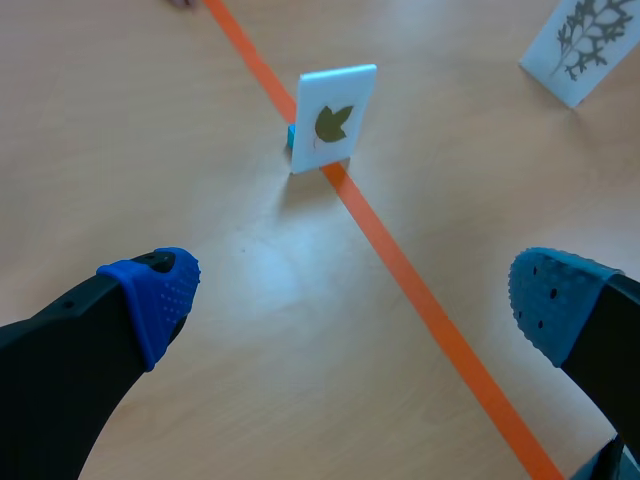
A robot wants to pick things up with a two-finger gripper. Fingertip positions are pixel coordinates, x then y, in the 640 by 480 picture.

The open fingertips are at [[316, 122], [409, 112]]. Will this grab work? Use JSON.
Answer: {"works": false, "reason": "finger_hits_object"}

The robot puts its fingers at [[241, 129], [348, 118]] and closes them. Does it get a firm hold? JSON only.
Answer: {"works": false, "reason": "slips"}

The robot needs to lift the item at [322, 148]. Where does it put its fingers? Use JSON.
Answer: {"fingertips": [[284, 113], [379, 102]]}

